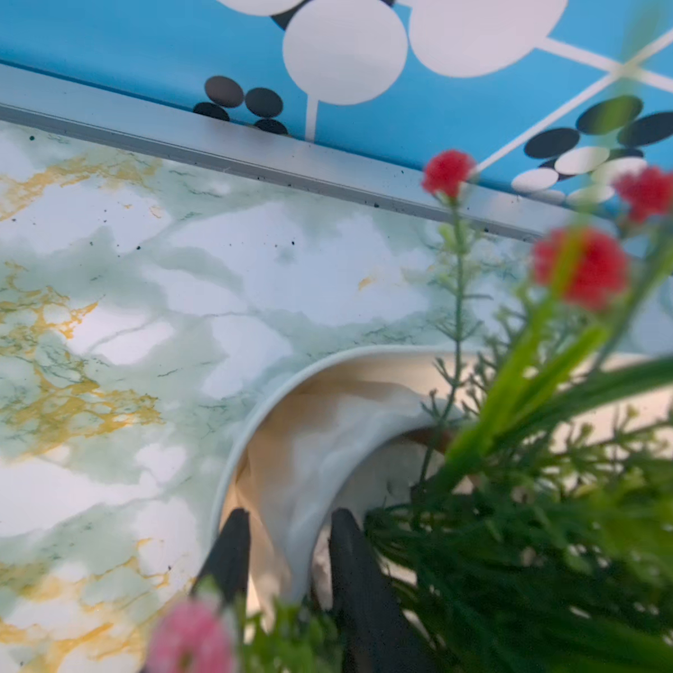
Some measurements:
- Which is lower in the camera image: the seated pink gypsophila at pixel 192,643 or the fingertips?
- The seated pink gypsophila at pixel 192,643.
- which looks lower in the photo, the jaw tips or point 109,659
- Point 109,659.
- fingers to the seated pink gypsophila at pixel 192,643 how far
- About 1.6 inches.
